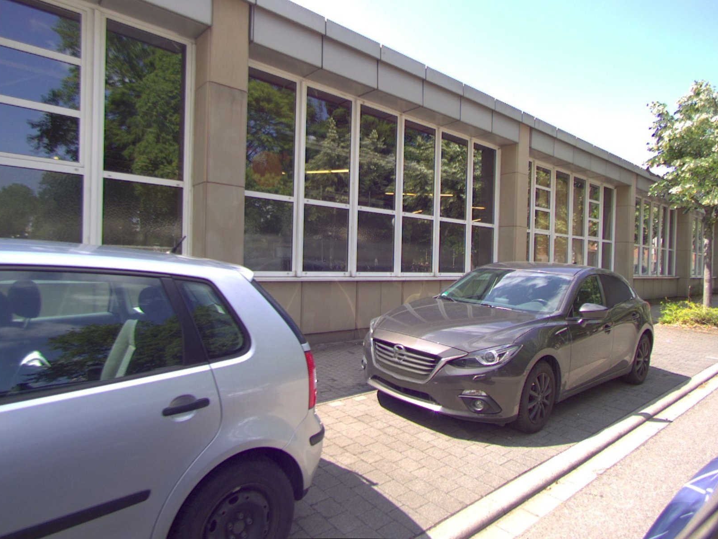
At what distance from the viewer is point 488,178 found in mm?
11400

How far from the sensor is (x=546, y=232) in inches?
498

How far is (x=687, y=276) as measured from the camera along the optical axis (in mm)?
21051

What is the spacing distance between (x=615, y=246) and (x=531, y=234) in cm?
593

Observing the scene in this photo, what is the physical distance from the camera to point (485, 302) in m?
4.82

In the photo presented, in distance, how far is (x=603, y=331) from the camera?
193 inches

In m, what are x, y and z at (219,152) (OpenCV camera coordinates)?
(-1.81, -1.45, 5.68)

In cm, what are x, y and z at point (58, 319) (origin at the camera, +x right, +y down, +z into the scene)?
(-176, 28, 254)

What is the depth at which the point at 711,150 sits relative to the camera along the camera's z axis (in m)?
10.2

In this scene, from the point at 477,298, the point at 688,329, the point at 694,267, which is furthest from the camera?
the point at 694,267

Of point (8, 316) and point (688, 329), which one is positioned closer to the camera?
point (8, 316)

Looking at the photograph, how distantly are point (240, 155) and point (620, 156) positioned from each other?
1327 cm

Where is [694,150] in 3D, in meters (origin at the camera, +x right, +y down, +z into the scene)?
(7.64, -2.61, 10.45)

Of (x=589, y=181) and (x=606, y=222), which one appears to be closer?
(x=589, y=181)

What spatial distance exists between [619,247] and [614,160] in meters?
3.32

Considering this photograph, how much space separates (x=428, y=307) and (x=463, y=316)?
0.52 metres

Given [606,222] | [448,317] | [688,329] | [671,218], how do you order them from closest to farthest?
[448,317] < [688,329] < [606,222] < [671,218]

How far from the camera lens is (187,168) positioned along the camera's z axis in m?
5.94

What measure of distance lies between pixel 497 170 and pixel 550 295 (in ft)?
16.9

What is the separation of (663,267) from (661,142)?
1120 centimetres

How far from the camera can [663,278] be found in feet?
63.6

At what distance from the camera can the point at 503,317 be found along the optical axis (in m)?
4.17

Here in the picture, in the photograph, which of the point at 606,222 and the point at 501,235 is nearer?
the point at 501,235
